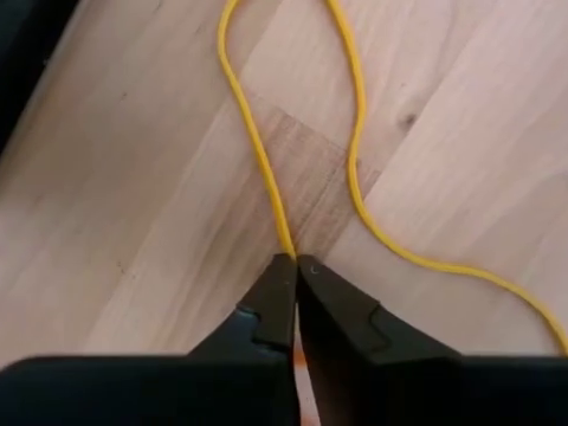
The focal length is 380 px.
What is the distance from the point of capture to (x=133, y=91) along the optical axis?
96 mm

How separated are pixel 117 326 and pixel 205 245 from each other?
0.112 ft

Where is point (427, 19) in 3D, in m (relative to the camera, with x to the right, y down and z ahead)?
(0.035, -0.047, 0.097)

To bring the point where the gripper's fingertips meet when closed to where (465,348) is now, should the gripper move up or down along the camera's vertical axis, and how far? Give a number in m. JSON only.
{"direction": "down", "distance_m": 0.018}

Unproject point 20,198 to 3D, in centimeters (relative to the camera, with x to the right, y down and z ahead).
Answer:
(-7.1, -0.4, 9.8)

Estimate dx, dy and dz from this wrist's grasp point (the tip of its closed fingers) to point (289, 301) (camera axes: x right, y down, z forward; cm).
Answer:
(-0.1, -0.1, -3.1)

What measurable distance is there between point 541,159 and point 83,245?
0.122m

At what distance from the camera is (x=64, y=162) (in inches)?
3.85

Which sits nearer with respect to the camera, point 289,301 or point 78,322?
point 289,301

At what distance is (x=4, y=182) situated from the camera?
3.85 inches

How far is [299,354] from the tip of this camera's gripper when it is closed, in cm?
2.0

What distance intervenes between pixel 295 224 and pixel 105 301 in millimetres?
56

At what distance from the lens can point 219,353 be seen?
0.189 ft

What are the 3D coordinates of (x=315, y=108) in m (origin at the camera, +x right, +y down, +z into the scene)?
(0.008, -0.026, 0.099)

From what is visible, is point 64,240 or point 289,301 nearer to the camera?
point 289,301

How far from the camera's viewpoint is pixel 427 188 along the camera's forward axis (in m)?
0.102

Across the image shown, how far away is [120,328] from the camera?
0.341 ft

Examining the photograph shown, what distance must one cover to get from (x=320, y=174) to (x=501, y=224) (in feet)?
0.161

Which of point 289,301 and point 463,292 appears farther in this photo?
point 463,292

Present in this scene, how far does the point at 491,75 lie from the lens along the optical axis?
99mm

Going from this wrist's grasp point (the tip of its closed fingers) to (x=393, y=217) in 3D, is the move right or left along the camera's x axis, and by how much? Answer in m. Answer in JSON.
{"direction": "right", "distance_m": 0.027}

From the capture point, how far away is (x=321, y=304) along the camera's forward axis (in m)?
0.079

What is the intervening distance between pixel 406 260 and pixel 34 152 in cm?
10.3

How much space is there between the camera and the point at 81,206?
3.91 inches

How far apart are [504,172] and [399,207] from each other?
0.028 meters
